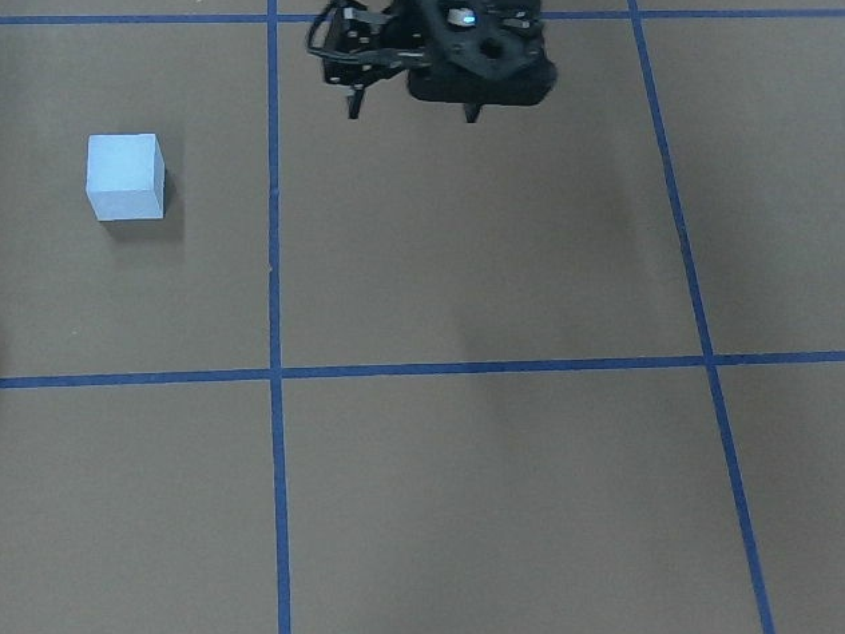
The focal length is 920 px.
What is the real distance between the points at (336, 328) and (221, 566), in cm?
23.0
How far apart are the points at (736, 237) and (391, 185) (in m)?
0.346
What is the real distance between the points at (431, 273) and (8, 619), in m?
0.470
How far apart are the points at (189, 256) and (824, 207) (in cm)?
63.6
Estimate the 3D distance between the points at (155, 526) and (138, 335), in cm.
17.2
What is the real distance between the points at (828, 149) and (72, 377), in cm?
79.3
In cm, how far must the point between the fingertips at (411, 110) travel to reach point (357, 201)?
21.5
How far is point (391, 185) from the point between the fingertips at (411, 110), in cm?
21.8
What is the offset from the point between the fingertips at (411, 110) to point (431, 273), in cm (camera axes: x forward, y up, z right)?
17.4, -12.8, 3.2
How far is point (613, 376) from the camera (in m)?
0.848
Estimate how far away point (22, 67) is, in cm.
96.0
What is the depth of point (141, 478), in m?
0.789
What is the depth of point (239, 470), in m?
0.798
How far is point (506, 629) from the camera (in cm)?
75.3
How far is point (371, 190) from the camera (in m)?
0.917
